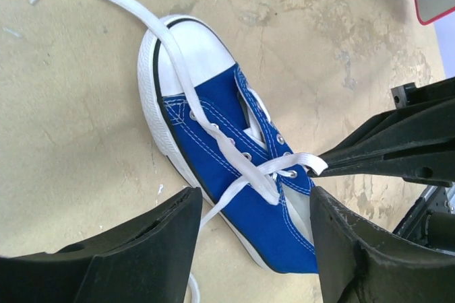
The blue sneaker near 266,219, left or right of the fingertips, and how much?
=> 0.005 m to the right
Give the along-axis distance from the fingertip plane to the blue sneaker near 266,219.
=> approx. 0.040 m
